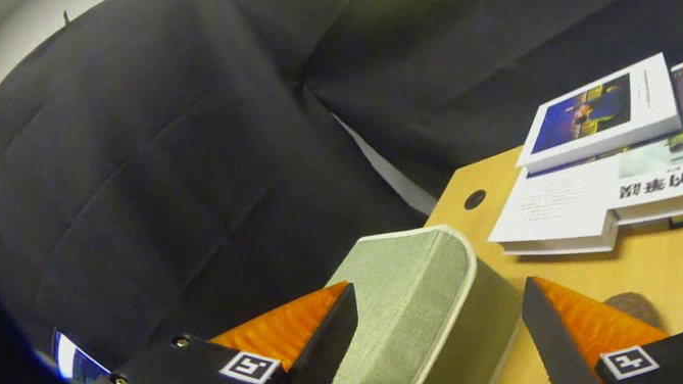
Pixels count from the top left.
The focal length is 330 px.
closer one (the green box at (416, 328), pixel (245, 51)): The green box at (416, 328)
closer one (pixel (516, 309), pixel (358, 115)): Pixel (516, 309)
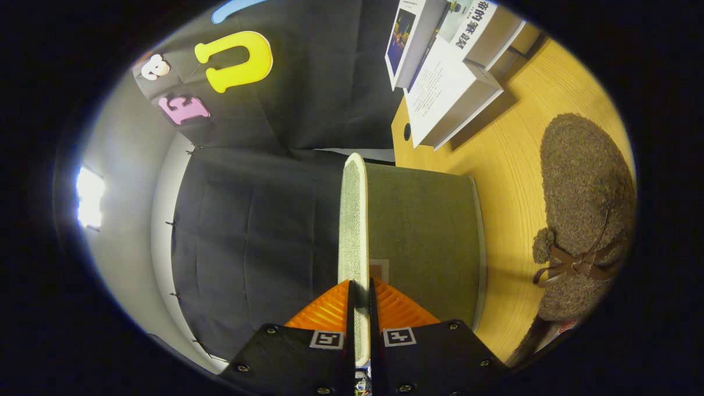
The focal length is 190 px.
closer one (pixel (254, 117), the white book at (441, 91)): The white book at (441, 91)
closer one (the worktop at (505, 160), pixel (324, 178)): The worktop at (505, 160)
